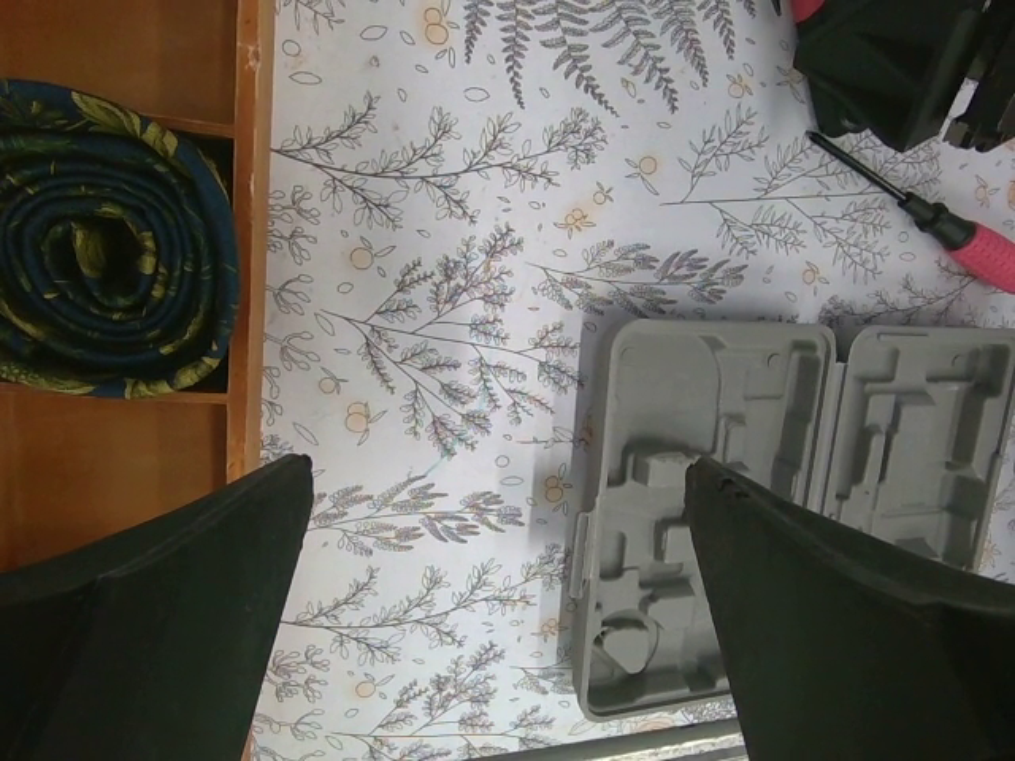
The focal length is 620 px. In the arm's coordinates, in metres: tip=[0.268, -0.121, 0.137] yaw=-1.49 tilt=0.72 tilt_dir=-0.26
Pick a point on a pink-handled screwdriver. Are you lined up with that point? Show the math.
Pink-handled screwdriver: at (944, 230)
Spot straight below the gripper: (416, 374)
Error right in the image ≈ 0.272 m
Error up in the image ≈ 0.066 m
Image right, in the arm's axes = (cos(yaw), sin(yaw)) = (cos(-1.49), sin(-1.49)) = (0.081, -0.997)
Image up, in the arm's axes = (-sin(yaw), cos(yaw)) = (0.997, 0.081)
Move = error right × image right + error up × image up = 0.272 × (0.081, -0.997) + 0.066 × (0.997, 0.081) = (0.088, -0.266) m
New position = tip + move = (0.268, -0.121) + (0.088, -0.266) = (0.356, -0.387) m
Length of the move = √(0.088² + (-0.266)²) = 0.280 m
Lined up (within 0.02 m)? 0.280 ≥ 0.02, so no
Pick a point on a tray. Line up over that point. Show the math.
Tray: at (95, 476)
Spot straight below the gripper: (416, 374)
Error right in the image ≈ -0.126 m
Error up in the image ≈ -0.033 m
Image right, in the arm's axes = (cos(yaw), sin(yaw)) = (cos(-1.49), sin(-1.49)) = (0.081, -0.997)
Image up, in the arm's axes = (-sin(yaw), cos(yaw)) = (0.997, 0.081)
Move = error right × image right + error up × image up = -0.126 × (0.081, -0.997) + (-0.033) × (0.997, 0.081) = (-0.043, 0.123) m
New position = tip + move = (0.268, -0.121) + (-0.043, 0.123) = (0.225, 0.002) m
Length of the move = √((-0.043)² + 0.123²) = 0.130 m
Already lined up (within 0.02 m)? 0.130 ≥ 0.02, so no
